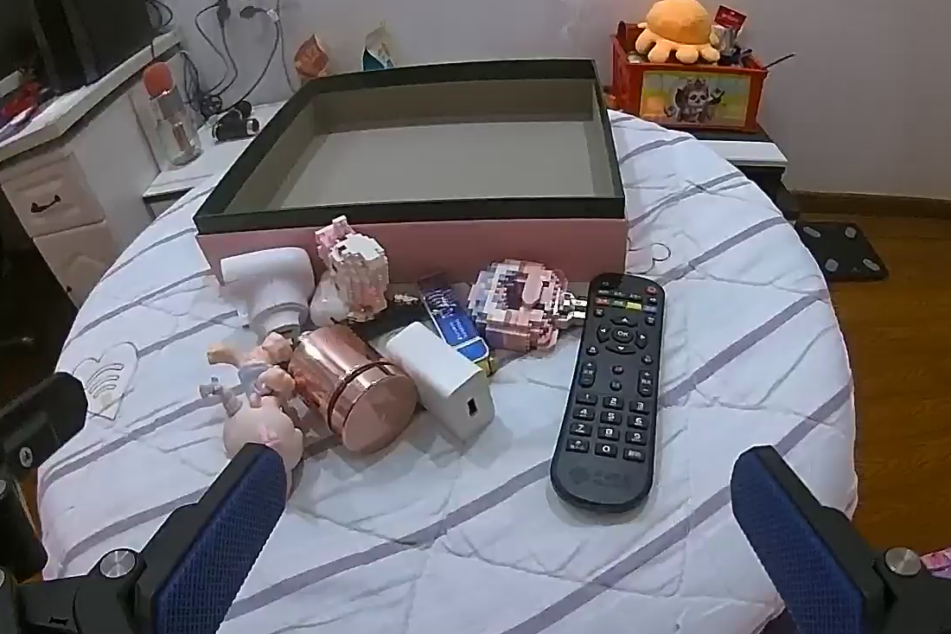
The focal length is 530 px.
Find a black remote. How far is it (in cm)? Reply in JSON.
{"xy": [603, 457], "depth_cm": 22.4}
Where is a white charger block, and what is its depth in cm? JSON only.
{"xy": [455, 392], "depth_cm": 23.1}
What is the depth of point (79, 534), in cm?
20.5
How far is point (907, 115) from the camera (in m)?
1.238
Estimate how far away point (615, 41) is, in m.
1.117
